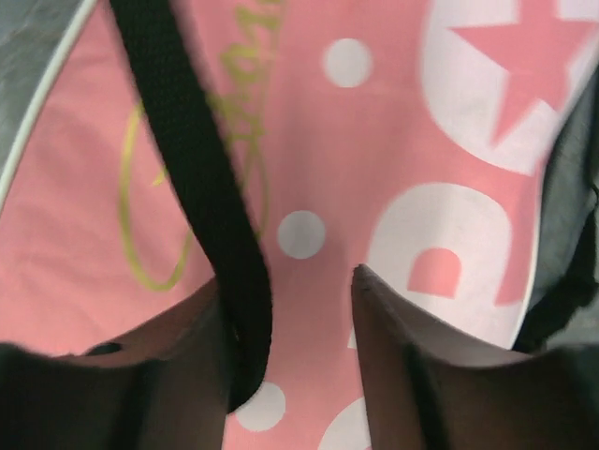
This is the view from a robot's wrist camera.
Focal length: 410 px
### Quick one: how much further out is the point at (550,323) than the point at (241,178) in millimetres? Answer in JSON.
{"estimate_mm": 80}

### What's the as-the-crow-flies distance from the point at (308,286) to the point at (229,199) in millimetres? Answer in JSON.
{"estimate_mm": 46}

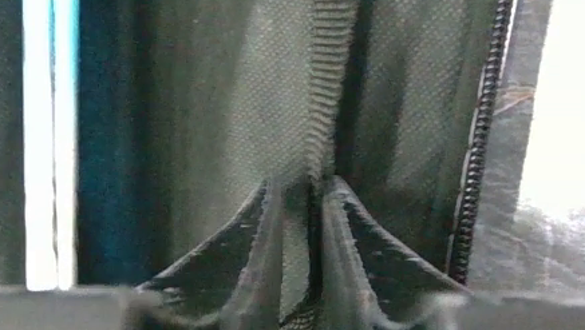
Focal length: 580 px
### Quick one: how much further out is the point at (210,36) than the point at (331,122) in millimetres? Answer in JSON.
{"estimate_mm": 21}

### What's the as-the-crow-flies distance from the point at (550,48) to the point at (39,52) in millimetres? Answer in JSON.
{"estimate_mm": 113}

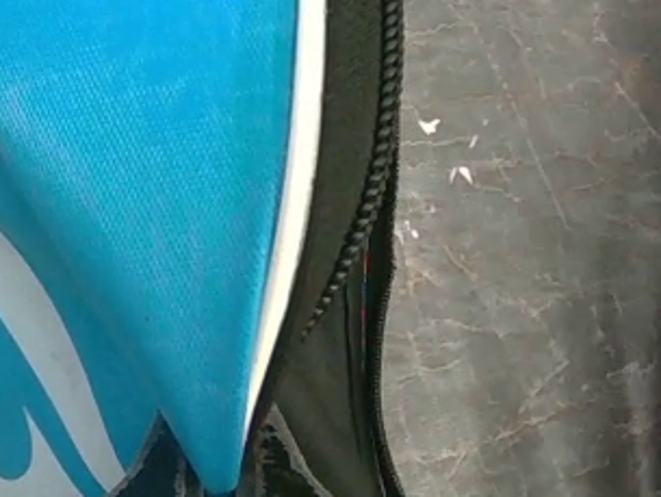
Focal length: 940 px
### What's the as-the-crow-flies distance from the point at (321,146) to the point at (646,495) in millimetres? Answer in JSON.
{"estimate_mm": 333}

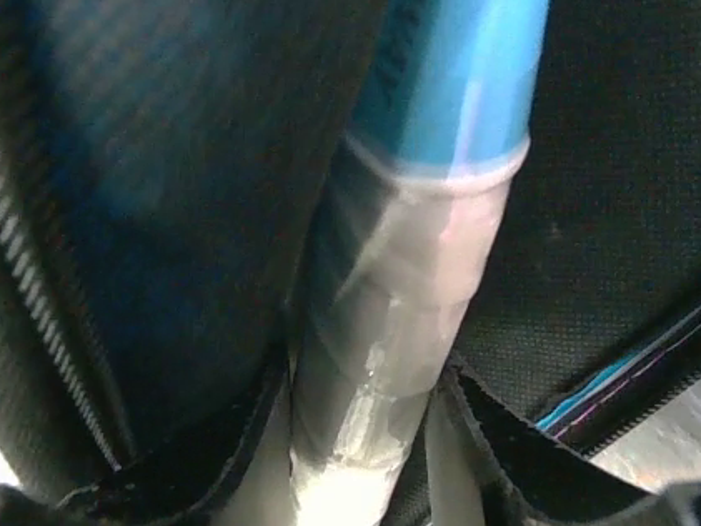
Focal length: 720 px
### What's the as-the-crow-flies distance from the point at (322,120) to the point at (40,287) in millimetres? Answer in JSON.
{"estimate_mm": 39}

